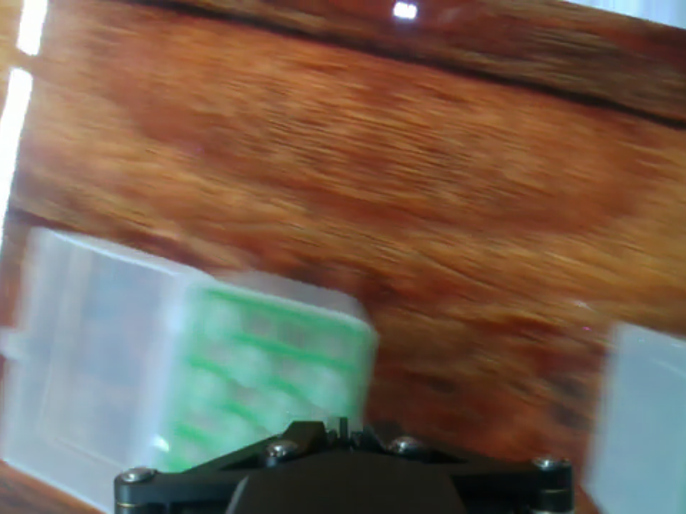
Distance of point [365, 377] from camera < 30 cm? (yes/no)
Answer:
No.
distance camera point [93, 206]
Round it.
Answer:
43 cm.
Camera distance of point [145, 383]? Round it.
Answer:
43 cm.
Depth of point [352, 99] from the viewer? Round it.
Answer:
42 cm.
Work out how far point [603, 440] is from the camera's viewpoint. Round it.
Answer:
43 cm.
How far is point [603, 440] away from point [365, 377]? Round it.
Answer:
17 cm.
